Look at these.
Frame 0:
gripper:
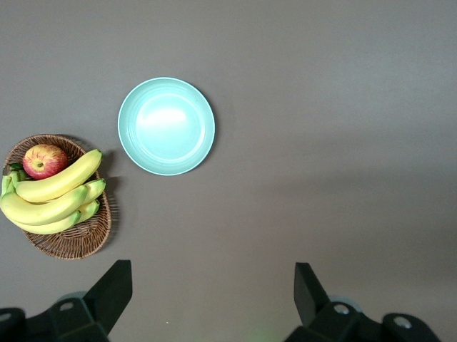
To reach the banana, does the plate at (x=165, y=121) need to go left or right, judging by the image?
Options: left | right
left
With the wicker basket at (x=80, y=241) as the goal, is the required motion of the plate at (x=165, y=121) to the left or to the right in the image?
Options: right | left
left
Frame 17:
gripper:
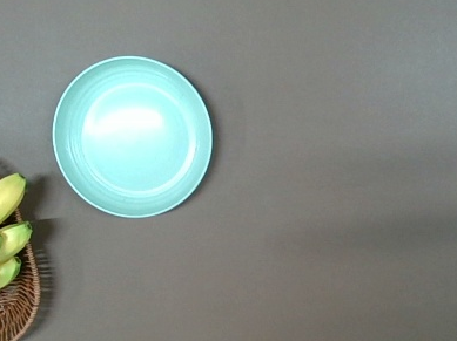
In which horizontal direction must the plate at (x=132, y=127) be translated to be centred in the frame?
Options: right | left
right
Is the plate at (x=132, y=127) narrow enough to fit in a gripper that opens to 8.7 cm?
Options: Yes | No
No
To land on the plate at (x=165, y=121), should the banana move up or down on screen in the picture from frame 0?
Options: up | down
up
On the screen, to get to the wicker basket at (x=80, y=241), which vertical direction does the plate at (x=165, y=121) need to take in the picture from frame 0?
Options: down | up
down
